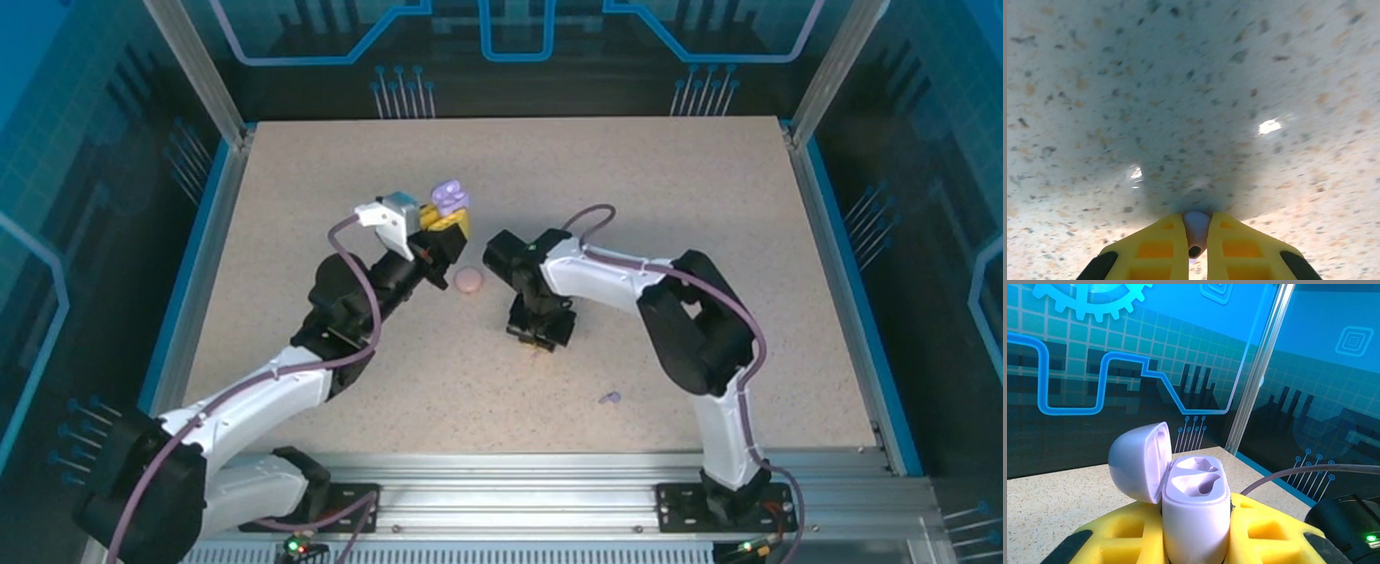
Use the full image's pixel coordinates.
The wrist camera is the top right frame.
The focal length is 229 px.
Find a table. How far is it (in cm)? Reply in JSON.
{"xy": [1193, 87], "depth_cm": 6.9}
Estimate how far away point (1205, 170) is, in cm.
8.3
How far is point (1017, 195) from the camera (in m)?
0.09
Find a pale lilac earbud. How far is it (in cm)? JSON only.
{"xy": [1194, 230], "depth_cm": 8.4}
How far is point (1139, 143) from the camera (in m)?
0.08
